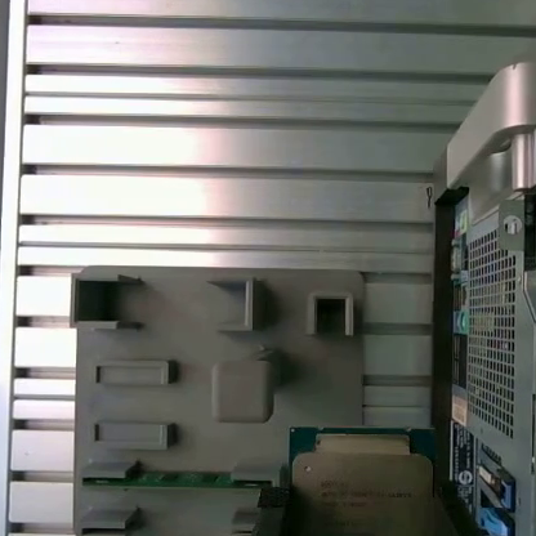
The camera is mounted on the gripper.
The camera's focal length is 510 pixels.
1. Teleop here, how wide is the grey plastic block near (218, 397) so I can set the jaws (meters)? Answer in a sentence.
The grey plastic block near (218, 397) is approximately 0.029m in width.
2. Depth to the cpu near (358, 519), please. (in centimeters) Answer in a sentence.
Along the camera's viewing axis, the cpu near (358, 519) is 15.2cm out.
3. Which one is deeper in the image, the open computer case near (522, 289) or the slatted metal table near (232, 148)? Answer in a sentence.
Out of the slatted metal table near (232, 148) and the open computer case near (522, 289), the one further from the camera is the slatted metal table.
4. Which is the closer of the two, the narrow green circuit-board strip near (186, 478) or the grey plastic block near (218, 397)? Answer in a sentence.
Comparing the narrow green circuit-board strip near (186, 478) and the grey plastic block near (218, 397), the smaller distance from the camera belongs to the grey plastic block.
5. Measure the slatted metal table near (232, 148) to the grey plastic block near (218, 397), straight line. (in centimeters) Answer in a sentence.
The straight-line distance between the slatted metal table near (232, 148) and the grey plastic block near (218, 397) is 22.8cm.
